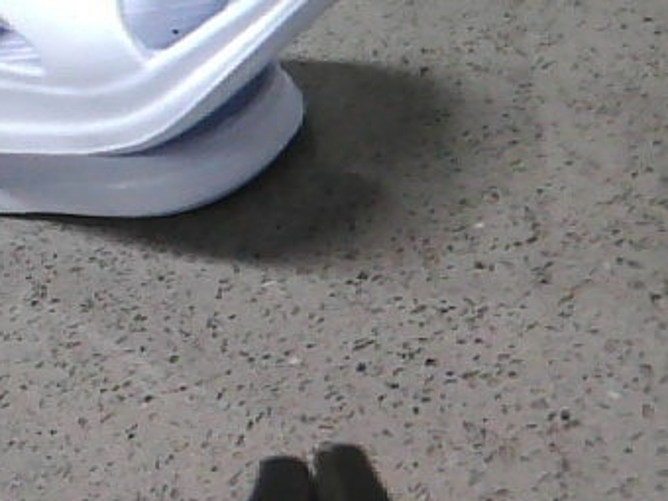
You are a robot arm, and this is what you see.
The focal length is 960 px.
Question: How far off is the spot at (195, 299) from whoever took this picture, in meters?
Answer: 0.27 meters.

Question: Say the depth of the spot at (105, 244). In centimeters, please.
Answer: 30 centimeters.

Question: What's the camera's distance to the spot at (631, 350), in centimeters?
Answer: 22 centimeters.

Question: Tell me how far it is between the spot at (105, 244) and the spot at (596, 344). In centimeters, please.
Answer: 16 centimeters.

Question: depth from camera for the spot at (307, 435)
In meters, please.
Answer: 0.23 meters.

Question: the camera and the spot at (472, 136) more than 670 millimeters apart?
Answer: No.

